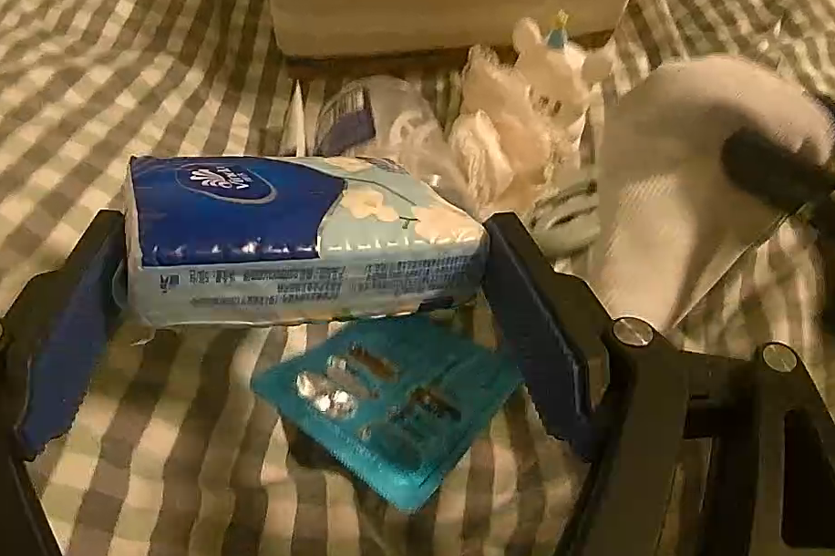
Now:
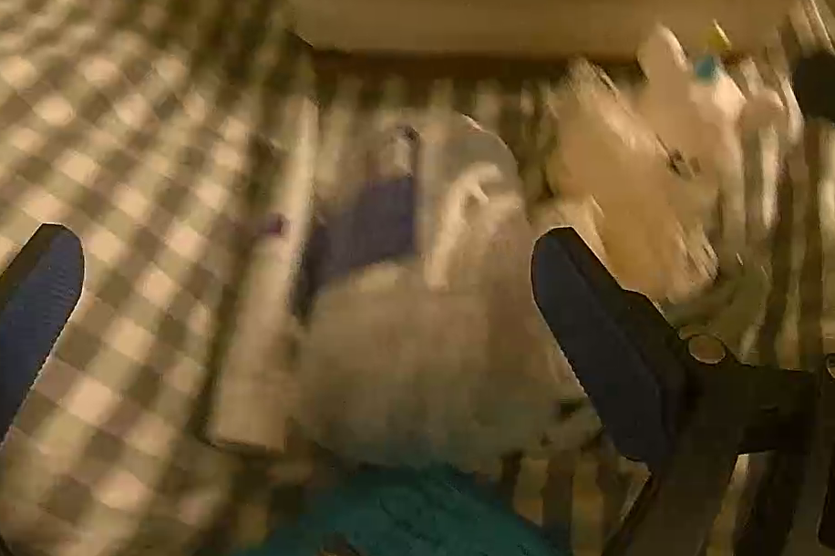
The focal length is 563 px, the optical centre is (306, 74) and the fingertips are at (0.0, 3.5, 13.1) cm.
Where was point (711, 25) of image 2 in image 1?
[558, 12]
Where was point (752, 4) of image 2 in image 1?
out of view
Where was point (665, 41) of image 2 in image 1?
[527, 26]
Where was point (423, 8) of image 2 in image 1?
[362, 21]
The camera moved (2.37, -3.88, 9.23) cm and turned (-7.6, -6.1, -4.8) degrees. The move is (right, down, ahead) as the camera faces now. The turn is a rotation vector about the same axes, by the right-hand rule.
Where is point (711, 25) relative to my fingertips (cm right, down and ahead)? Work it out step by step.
Same point in image 1: (558, 12)
Lens distortion: too large to triangulate
Depth: about 17.7 cm
Right of the camera: about 15.8 cm
Down from the camera: about -1.9 cm
Offset = (right, down, depth) - fingertips = (15.8, -1.9, 17.7) - (0.0, 3.5, 13.1) = (15.8, -5.4, 4.6) cm
Between the fingers? no
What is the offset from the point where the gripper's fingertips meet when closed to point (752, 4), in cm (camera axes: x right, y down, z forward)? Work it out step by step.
Same point in image 1: out of view, so can't triangulate
Depth: about 16.7 cm
Right of the camera: about 17.4 cm
Down from the camera: about -2.8 cm
Offset = (right, down, depth) - fingertips = (17.4, -2.8, 16.7) - (0.0, 3.5, 13.1) = (17.4, -6.3, 3.6) cm
Between the fingers? no
